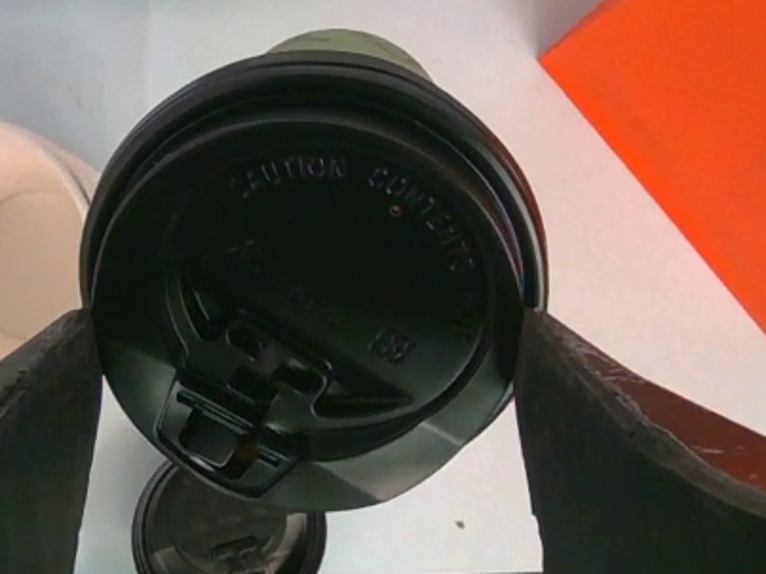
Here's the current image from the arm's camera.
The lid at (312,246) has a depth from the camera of 13.8 centimetres.
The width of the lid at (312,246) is 8.2 centimetres.
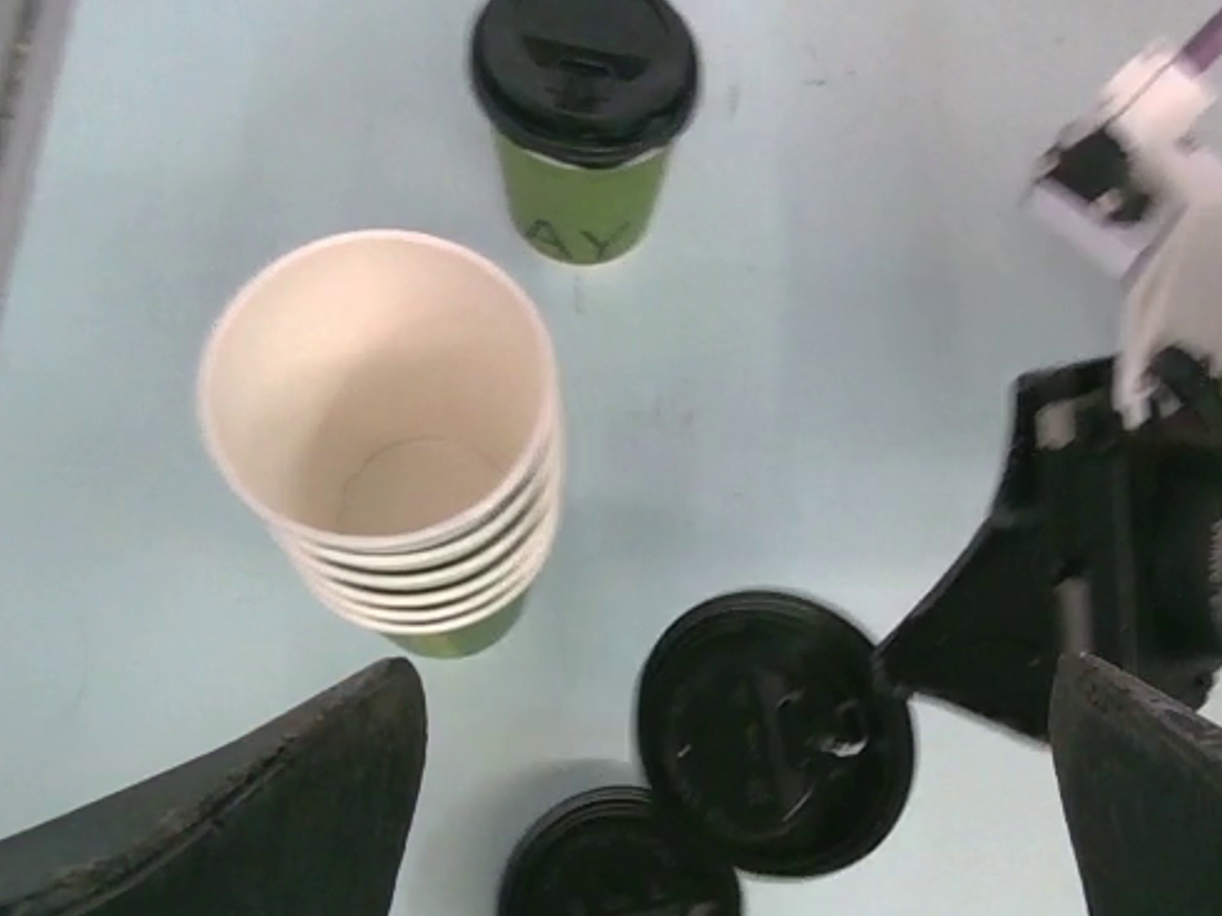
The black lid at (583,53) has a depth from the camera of 40.0 centimetres.
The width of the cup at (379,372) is 8.6 centimetres.
